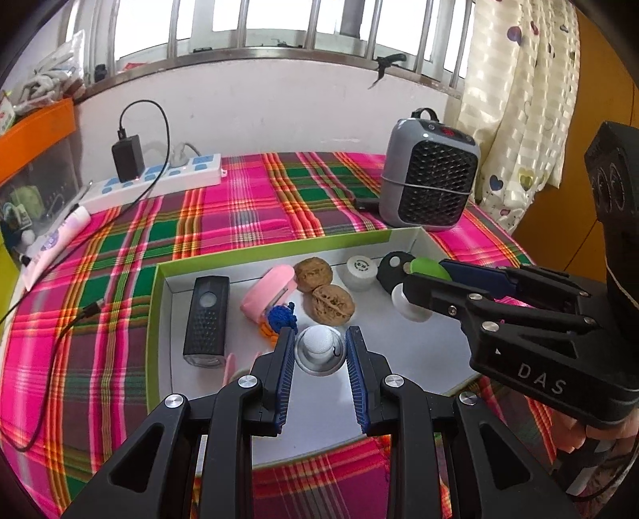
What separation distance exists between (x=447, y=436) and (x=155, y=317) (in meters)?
0.17

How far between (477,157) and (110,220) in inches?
18.50

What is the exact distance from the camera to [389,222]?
27.0cm

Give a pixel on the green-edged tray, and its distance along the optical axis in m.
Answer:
(419, 351), 0.169 m

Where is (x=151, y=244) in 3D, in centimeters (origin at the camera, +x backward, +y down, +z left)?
(-21.7, -2.8, 17.9)

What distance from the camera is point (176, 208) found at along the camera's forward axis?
26.7 centimetres

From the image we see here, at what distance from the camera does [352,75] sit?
1.297 feet

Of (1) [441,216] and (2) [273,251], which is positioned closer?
(2) [273,251]

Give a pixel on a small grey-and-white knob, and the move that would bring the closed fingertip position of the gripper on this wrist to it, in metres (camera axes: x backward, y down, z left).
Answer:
(320, 349), offset (0.034, -0.003, -0.001)

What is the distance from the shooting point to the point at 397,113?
48.4cm

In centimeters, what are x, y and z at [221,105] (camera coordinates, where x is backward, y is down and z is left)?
(-37.0, -32.1, 18.9)

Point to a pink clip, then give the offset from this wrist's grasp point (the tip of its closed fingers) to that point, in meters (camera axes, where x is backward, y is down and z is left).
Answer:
(268, 293), offset (-0.034, -0.020, 0.034)

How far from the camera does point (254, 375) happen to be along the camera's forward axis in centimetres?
8.0

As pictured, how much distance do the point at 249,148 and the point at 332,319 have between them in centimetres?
43.4

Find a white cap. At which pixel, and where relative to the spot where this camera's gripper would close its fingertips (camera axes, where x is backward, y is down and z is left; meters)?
[360,271], offset (-0.065, -0.035, -0.033)

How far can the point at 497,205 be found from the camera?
603 mm

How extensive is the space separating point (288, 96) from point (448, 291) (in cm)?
47.6

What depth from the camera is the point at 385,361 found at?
93 mm

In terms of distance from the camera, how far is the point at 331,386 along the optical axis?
0.479ft

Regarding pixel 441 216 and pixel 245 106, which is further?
pixel 245 106

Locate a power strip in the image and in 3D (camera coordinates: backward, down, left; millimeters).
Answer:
[193,174], at (-293, -135, 176)

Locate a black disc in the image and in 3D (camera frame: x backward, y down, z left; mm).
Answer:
[393,265], at (-203, -5, -64)

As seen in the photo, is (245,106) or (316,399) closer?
(316,399)
